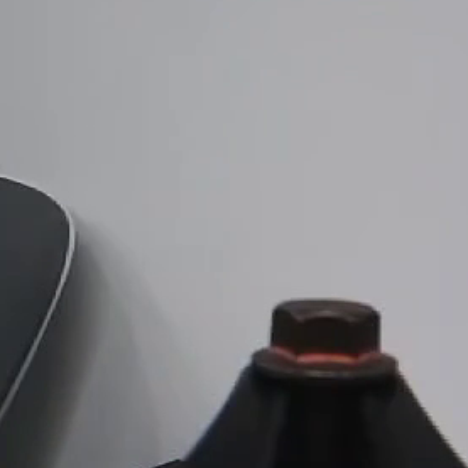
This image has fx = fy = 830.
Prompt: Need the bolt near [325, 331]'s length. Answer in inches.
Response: 0.6 inches.

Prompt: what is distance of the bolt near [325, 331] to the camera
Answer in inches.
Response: 4.5 inches.

